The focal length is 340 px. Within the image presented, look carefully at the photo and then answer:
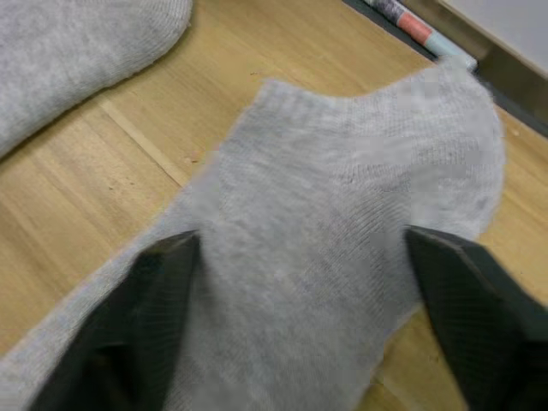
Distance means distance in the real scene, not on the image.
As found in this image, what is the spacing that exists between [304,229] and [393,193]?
0.031 m

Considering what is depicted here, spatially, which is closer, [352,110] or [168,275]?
[168,275]

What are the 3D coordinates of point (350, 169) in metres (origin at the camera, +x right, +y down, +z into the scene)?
(0.025, -0.011, 0.108)

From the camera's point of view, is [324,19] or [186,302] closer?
[186,302]

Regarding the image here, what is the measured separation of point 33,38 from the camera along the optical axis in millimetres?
128

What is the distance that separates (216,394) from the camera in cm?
8.7

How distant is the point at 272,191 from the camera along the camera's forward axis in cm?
10.8

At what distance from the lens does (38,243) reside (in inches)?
4.29

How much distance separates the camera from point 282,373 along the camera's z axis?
0.088 meters

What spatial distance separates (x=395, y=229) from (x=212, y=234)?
0.056m

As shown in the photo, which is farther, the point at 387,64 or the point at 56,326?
the point at 387,64

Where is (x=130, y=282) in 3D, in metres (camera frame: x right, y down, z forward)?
(-0.031, 0.017, 0.071)

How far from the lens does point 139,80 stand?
132 millimetres

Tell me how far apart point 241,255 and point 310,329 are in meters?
0.029

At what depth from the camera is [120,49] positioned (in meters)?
0.128

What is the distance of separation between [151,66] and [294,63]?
5.8 centimetres

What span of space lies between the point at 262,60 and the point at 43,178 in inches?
3.67

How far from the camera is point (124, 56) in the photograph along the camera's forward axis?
5.03 inches

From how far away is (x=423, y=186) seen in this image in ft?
0.348

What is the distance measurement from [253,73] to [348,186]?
63 millimetres

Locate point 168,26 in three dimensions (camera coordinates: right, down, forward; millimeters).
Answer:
(-42, -70, 131)
